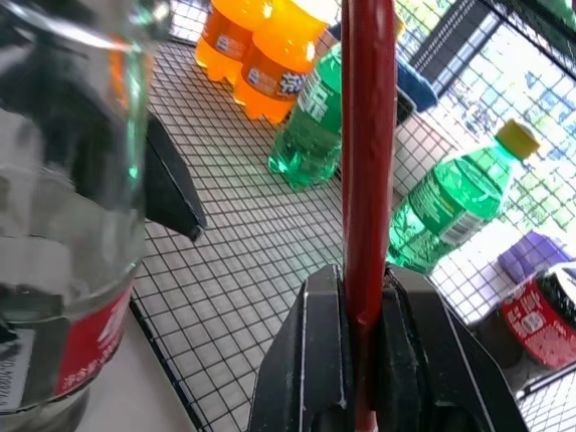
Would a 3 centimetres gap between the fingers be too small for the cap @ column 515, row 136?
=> Nope
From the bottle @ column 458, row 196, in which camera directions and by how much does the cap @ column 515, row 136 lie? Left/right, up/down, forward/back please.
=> 3.8 centimetres right, then 4.2 centimetres up, then 0.4 centimetres back
